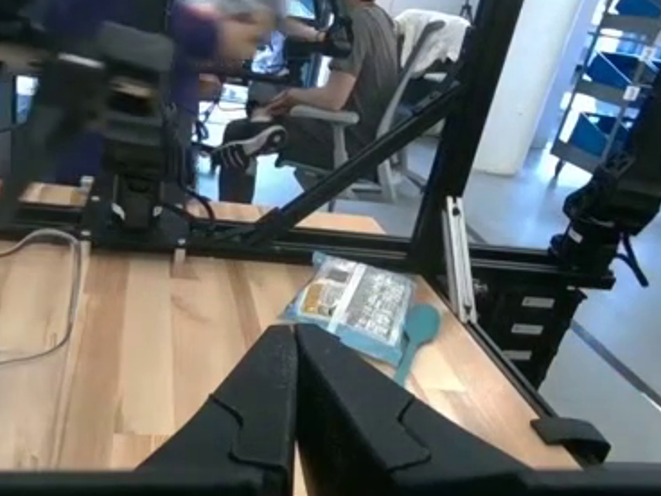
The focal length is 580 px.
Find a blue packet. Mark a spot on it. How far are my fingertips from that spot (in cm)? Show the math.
Where the fingertips would meet: pixel (300, 346), depth ≈ 11.0 cm
Blue packet: pixel (356, 295), depth ≈ 57.3 cm
Ahead = object depth − fingertip depth = 57.3 − 11.0 = 46.3 cm
Right of the fingertips ≈ 9.8 cm
Down from the fingertips ≈ 3.1 cm
Straight-line distance = √(ahead² + right² + down²) = √(46.3² + 9.8² + 3.1²) = 47.4 cm
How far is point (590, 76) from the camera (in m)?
3.799
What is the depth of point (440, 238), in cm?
70.5
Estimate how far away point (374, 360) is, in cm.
54.4
